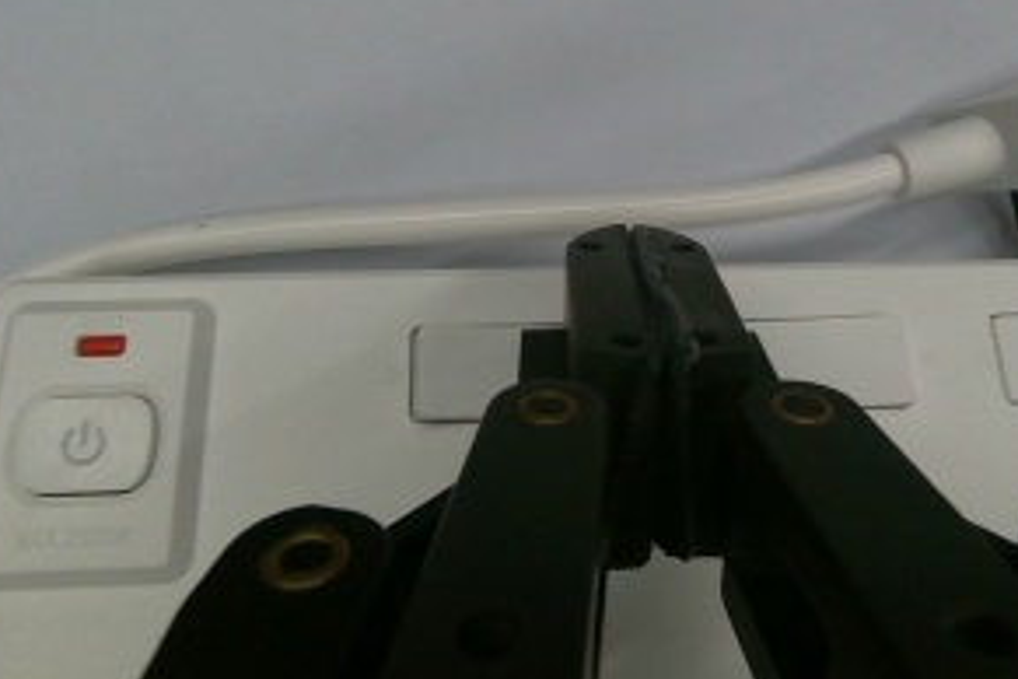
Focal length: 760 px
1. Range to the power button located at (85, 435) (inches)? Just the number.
4.0
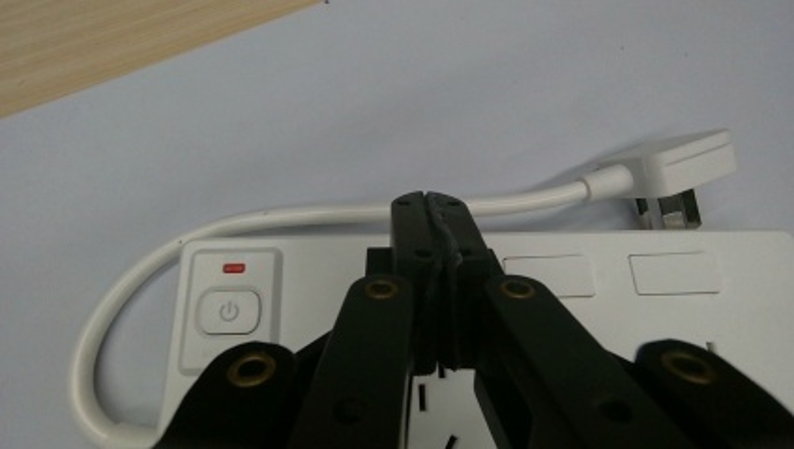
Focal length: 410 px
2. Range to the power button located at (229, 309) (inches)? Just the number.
4.9
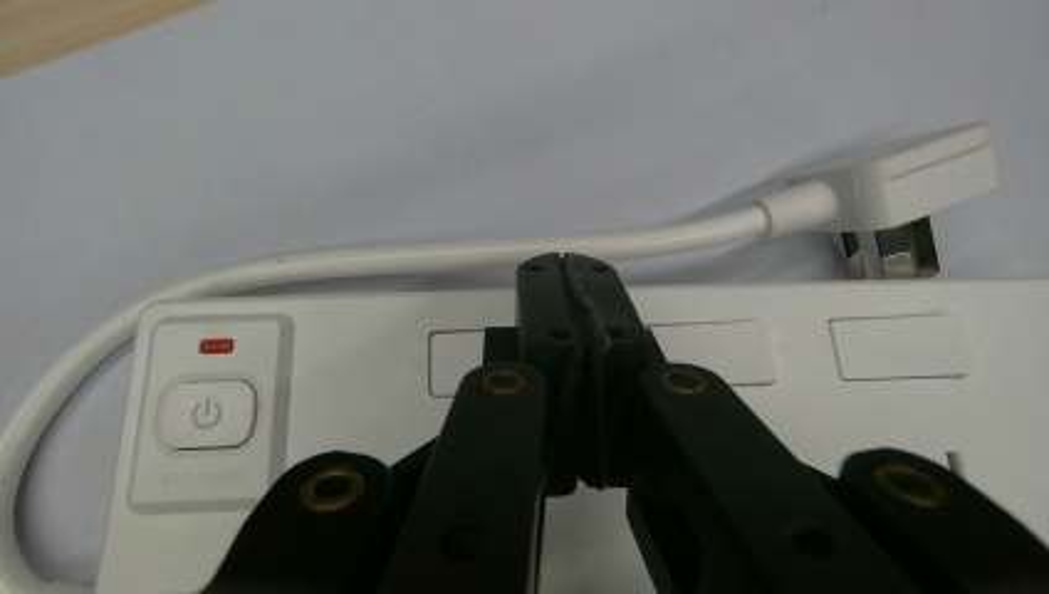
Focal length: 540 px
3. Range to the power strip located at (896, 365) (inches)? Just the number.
4.6
